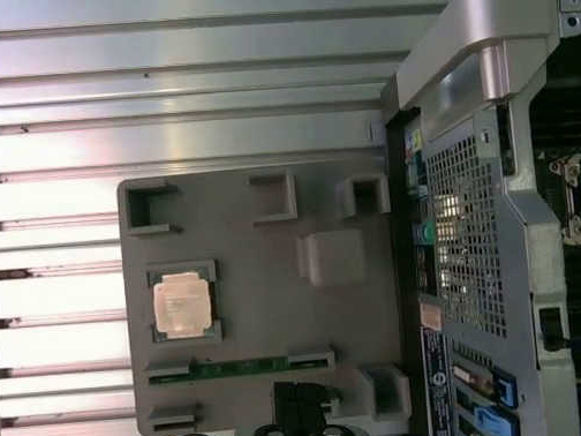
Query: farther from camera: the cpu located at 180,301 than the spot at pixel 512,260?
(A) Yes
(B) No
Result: A
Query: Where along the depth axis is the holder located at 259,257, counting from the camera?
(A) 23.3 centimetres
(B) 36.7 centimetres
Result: B
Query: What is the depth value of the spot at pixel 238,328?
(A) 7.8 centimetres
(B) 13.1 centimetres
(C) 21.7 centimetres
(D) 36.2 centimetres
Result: D
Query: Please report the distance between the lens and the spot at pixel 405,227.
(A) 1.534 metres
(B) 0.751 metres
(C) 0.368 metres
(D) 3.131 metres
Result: C
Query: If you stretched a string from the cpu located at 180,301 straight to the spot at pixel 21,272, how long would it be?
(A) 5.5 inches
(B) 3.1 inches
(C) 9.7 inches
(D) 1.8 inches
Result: A
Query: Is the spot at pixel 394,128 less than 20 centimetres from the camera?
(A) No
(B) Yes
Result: A
